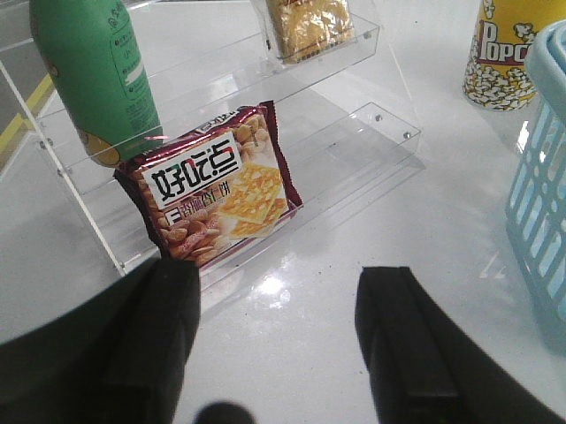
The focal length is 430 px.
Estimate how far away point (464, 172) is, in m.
0.49
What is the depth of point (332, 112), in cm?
57.5
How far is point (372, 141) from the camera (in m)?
0.53
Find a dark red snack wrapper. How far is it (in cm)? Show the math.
Position in the image: (213, 190)
Edges: (145, 224), (283, 157)
Size in the image = √((283 - 145)² + (224 - 157)²) = 153 px
Physical size ≈ 13.4 cm
Depth = focal length × physical size / size in the image = 430 × 13.4 / 153 = 37.7 cm
